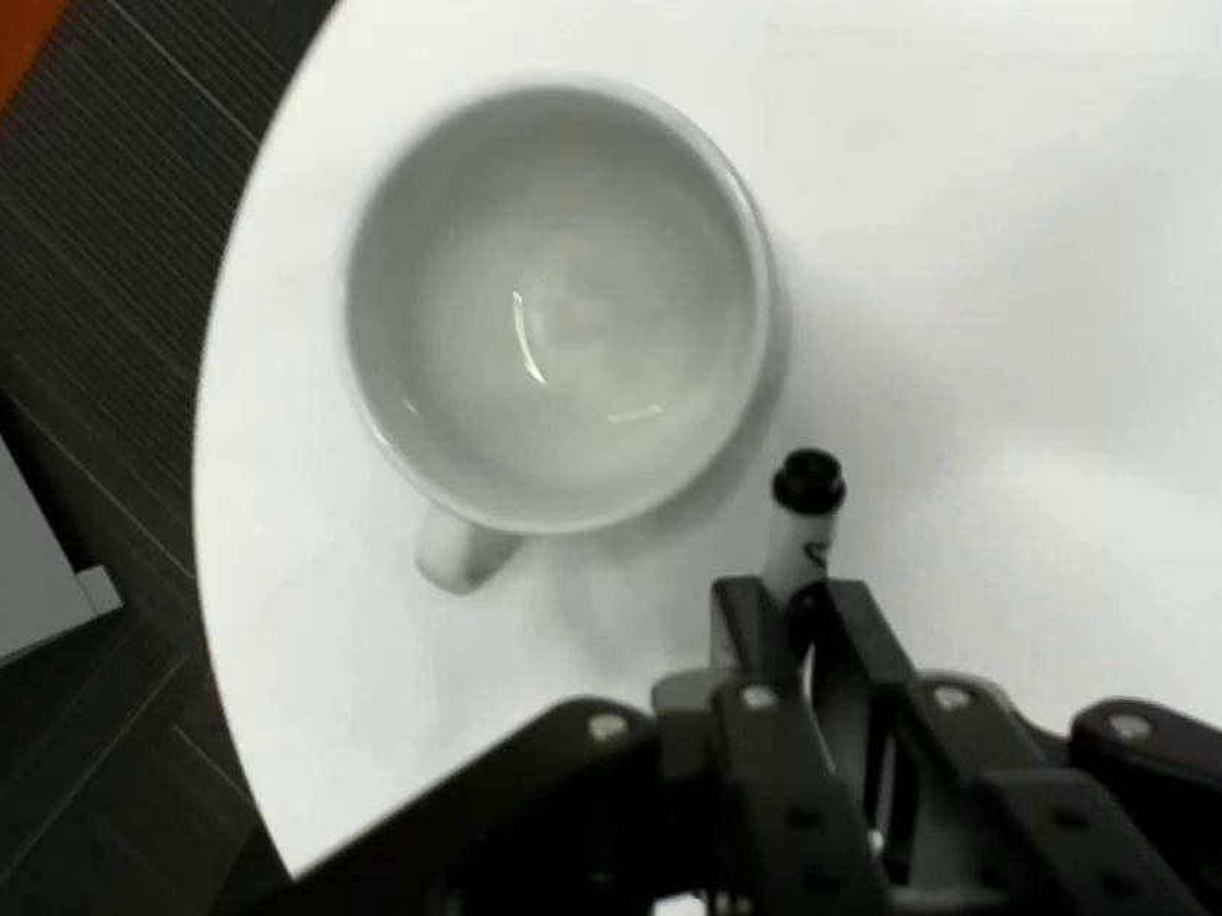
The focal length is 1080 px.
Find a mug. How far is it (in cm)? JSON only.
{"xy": [562, 310], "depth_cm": 34.9}
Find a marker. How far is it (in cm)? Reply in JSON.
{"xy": [806, 537], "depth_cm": 15.9}
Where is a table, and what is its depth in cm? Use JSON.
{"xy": [1115, 413], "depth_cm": 32.9}
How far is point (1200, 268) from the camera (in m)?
0.32
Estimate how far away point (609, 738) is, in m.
0.12
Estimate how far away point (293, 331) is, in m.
0.39
